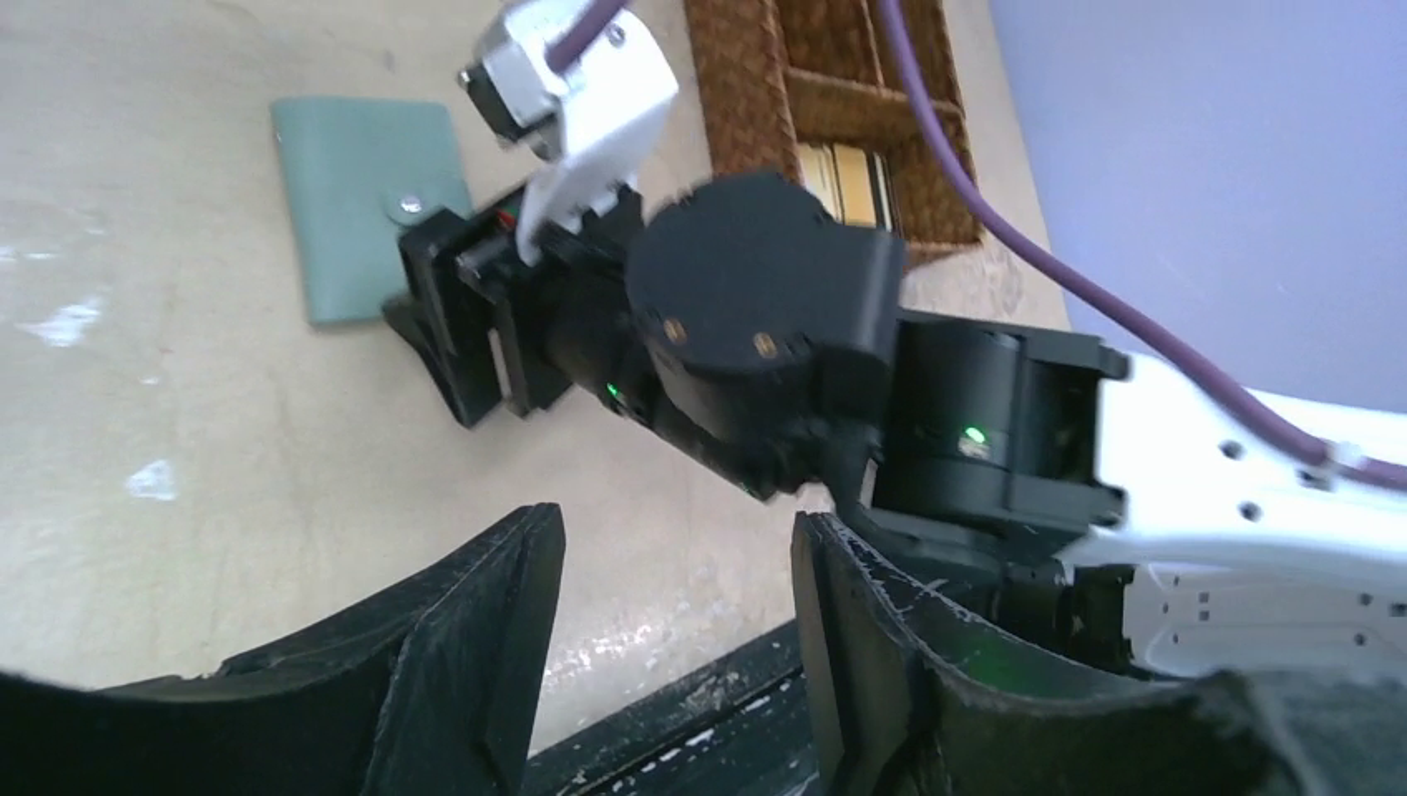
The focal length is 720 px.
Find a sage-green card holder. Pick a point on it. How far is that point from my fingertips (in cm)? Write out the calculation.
Where the fingertips would meet: at (677, 519), depth ≈ 14.8 cm
Sage-green card holder: at (369, 150), depth ≈ 36.3 cm
Ahead = object depth - fingertip depth = 36.3 - 14.8 = 21.5 cm
Right of the fingertips ≈ -16.8 cm
Down from the fingertips ≈ -15.3 cm
Total distance = sqrt(ahead^2 + right^2 + down^2) = sqrt(21.5^2 + (-16.8)^2 + (-15.3)^2) = 31.3 cm
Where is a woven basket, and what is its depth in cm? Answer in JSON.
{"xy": [798, 78], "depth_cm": 46.3}
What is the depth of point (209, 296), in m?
0.31
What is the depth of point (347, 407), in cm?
33.9
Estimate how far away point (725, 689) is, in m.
0.44
